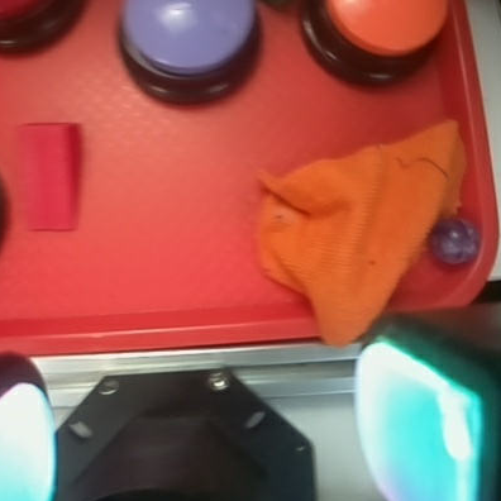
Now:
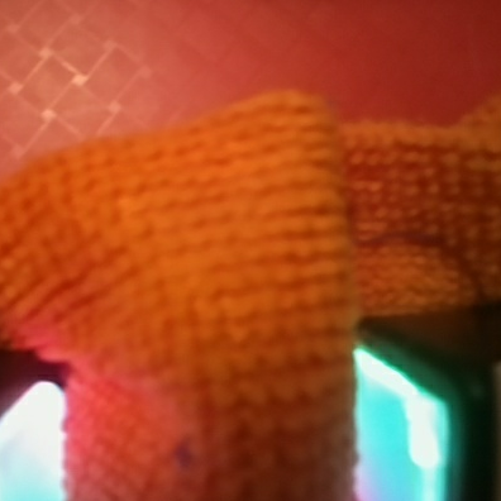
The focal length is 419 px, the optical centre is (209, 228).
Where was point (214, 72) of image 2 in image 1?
[348, 125]
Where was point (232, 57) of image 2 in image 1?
[353, 120]
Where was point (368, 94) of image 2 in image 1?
[392, 132]
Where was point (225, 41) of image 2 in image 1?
[351, 115]
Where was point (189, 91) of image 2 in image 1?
[341, 130]
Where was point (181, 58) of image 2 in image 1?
[338, 120]
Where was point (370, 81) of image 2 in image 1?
[393, 129]
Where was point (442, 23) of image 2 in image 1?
[416, 110]
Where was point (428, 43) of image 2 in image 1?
[411, 117]
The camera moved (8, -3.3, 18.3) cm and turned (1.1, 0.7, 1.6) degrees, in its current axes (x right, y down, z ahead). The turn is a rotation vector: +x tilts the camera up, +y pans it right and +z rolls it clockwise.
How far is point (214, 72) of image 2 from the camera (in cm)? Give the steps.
Same point in image 1: (348, 125)
Lens distortion: small
Corrected for the turn = (348, 125) rotated by (-1.1, -0.7, -1.6) degrees = (339, 130)
Parallax in x = 339 - 214 = 125 px
Pixels from centre = 339 - 209 = 130 px
Depth = (focal length * move right - pixels from centre * move ahead) / parallax = (419 * 8 - 130 * 18.3) / 125 = (3352 - 2379) / 125 = 973 / 125 = 7.8 cm
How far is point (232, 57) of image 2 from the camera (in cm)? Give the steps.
Same point in image 1: (353, 120)
Lens distortion: small
Corrected for the turn = (353, 120) rotated by (-1.1, -0.7, -1.6) degrees = (344, 125)
Parallax in x = 344 - 232 = 112 px
Pixels from centre = 344 - 209 = 135 px
Depth = (focal length * move right - pixels from centre * move ahead) / parallax = (419 * 8 - 135 * 18.3) / 112 = (3352 - 2470.5) / 112 = 881.5 / 112 = 7.9 cm
